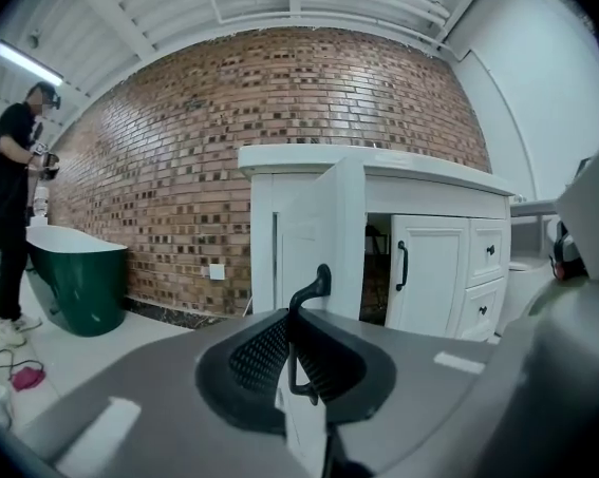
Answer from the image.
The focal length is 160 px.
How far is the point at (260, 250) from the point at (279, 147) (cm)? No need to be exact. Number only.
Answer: 23
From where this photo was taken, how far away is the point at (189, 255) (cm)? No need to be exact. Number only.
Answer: 83
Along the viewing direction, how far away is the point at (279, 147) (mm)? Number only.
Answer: 304
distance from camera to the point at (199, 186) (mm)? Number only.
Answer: 808
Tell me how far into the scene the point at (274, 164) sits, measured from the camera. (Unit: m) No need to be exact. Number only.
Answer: 0.31
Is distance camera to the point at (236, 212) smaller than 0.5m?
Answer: no
